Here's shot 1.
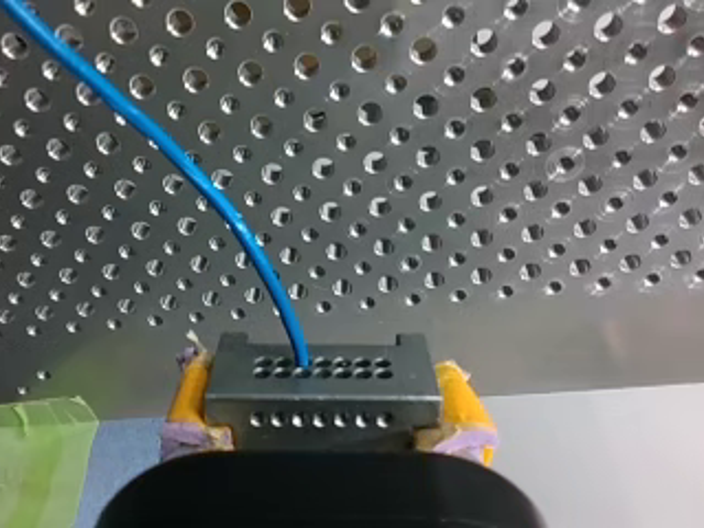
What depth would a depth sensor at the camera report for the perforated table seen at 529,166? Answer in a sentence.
That's 25.6 cm.
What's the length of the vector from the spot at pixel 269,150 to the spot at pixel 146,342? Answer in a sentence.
I'd say 12.2 cm.
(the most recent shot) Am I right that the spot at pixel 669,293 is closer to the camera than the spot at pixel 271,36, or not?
no
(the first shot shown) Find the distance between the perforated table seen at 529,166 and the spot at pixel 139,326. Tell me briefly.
roughly 18.7 cm
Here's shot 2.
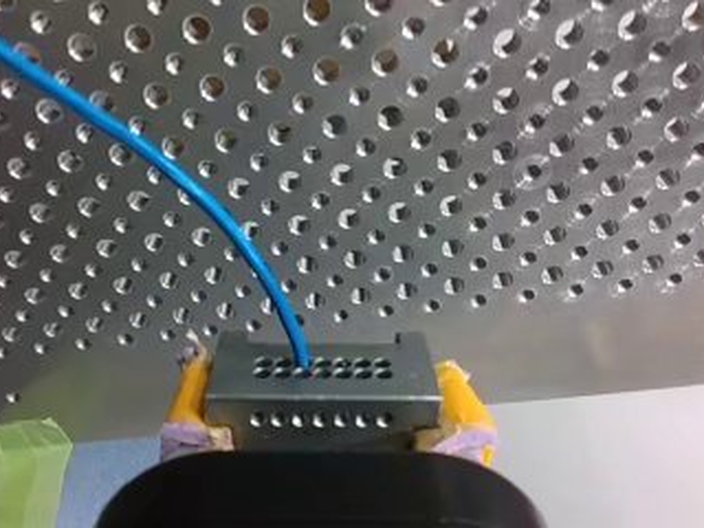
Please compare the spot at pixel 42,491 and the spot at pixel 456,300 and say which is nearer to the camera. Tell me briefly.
The spot at pixel 456,300, it seems.
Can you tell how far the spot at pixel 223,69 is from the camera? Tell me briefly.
About 22.6 cm.
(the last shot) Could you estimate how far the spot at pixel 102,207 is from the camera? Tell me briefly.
About 25.7 cm.
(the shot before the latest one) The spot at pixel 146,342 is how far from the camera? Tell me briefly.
31.4 cm.
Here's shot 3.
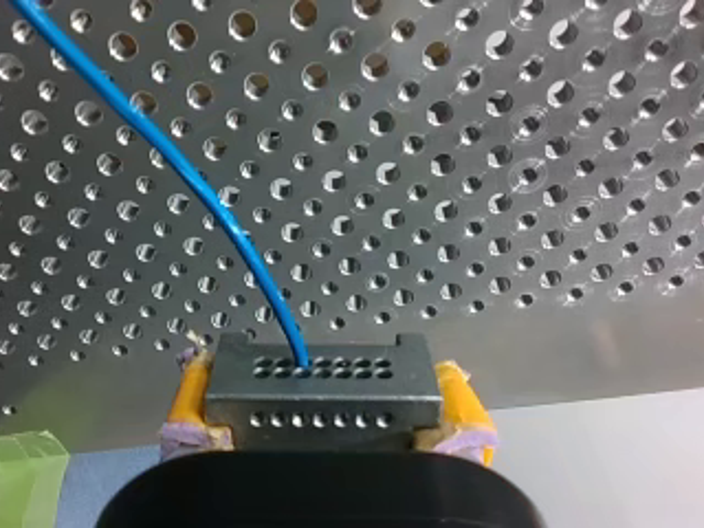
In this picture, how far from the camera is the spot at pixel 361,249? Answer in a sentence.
The depth is 26.6 cm.
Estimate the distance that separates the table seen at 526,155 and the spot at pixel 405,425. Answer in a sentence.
The distance is about 15.2 cm.
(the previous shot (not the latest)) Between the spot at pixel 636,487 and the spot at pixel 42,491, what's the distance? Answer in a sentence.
My estimate is 39.7 cm.
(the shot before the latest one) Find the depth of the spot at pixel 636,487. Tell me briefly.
48.5 cm.
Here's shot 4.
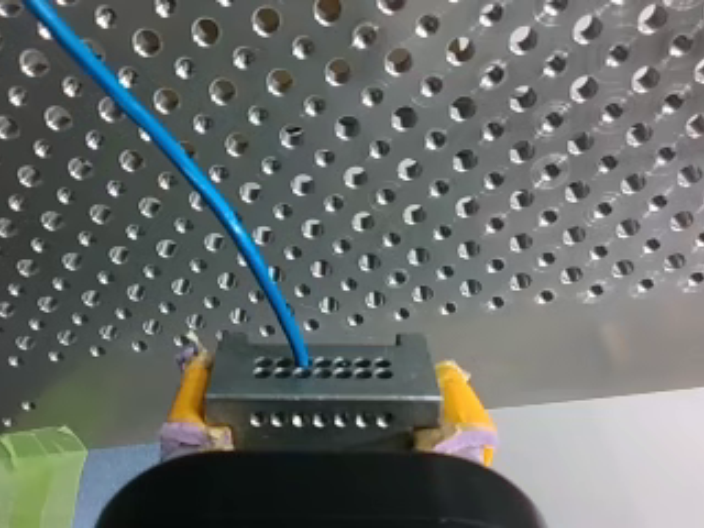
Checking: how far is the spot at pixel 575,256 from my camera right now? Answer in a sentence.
That's 27.2 cm.
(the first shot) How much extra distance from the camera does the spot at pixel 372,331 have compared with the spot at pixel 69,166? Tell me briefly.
Looks like 5.2 cm.
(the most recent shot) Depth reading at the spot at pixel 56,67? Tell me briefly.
Roughly 22.0 cm from the viewpoint.
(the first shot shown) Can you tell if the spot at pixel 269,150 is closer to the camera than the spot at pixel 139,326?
yes
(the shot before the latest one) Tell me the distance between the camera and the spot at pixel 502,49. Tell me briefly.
About 22.1 cm.
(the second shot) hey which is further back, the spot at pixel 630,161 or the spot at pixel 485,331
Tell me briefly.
The spot at pixel 485,331.
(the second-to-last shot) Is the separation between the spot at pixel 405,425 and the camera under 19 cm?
yes
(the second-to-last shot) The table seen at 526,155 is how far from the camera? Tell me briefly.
Estimated at 24.3 cm.
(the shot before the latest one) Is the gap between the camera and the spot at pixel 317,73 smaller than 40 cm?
yes
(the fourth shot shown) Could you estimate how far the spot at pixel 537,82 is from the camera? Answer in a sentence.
It's about 22.8 cm away.
